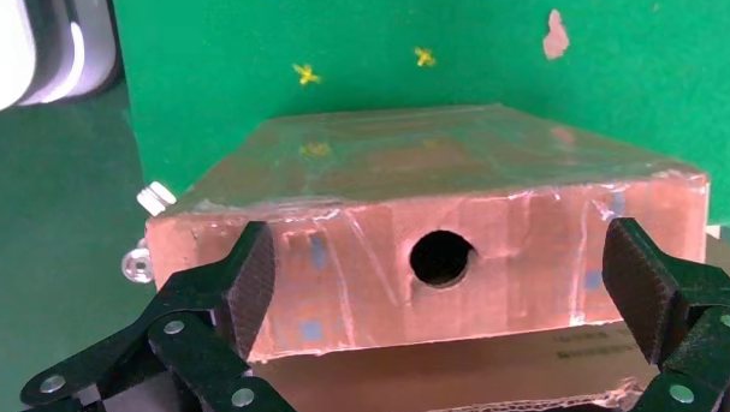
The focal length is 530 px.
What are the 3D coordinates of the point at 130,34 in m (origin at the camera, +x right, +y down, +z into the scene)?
(-0.165, -0.122, 0.384)

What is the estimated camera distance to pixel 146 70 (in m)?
0.39

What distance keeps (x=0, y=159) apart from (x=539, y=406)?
0.43 metres

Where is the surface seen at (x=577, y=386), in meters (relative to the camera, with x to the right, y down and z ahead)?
(0.100, 0.085, 0.238)

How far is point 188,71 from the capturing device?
39.1 centimetres

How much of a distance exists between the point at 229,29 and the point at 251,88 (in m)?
0.04

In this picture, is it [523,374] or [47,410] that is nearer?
[47,410]

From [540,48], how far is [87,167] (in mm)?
357

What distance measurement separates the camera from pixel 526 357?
0.26 meters

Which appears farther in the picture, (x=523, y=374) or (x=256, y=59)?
(x=256, y=59)

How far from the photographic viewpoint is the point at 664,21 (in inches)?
14.29

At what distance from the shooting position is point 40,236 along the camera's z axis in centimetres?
44.3

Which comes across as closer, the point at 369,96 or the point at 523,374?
the point at 523,374

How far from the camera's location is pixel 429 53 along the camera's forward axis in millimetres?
379

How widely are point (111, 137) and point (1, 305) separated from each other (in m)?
0.18

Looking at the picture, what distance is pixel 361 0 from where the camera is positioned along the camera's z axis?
1.221 ft

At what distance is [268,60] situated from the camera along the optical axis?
38.7cm
